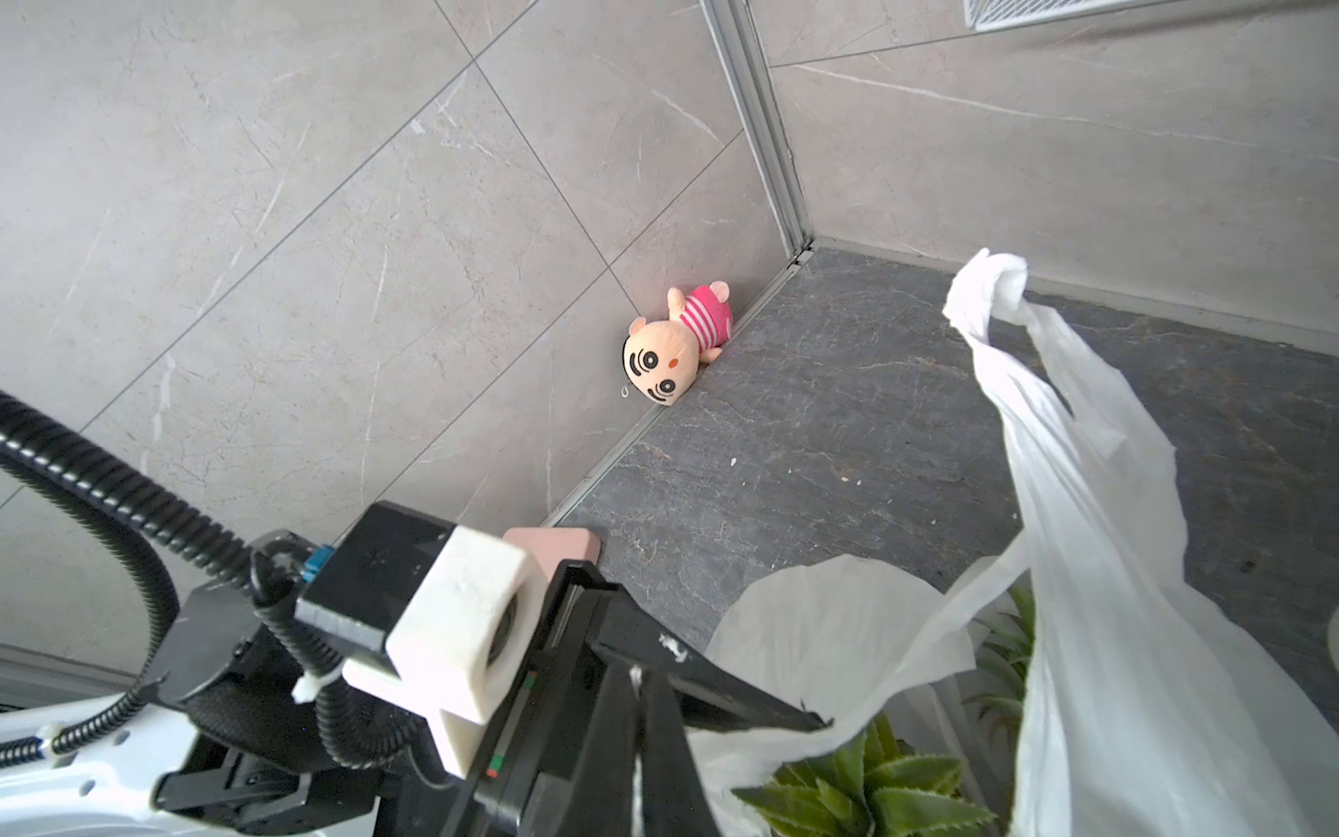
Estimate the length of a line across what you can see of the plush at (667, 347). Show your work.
Real span ≈ 19.1 cm
Edge pixels: (633, 384), (727, 285)
Apparent span = sqrt((727 - 633)^2 + (384 - 285)^2) = 137 px
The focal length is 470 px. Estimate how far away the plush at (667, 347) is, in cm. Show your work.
Distance = focal length * real span / apparent span = 470 * 19.1 / 137 = 65.5 cm
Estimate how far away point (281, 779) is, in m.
0.198
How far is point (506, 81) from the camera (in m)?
0.499
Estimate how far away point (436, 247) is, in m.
0.529
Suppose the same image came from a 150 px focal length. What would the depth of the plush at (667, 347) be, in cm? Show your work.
Distance = focal length * real span / apparent span = 150 * 19.1 / 137 = 20.9 cm
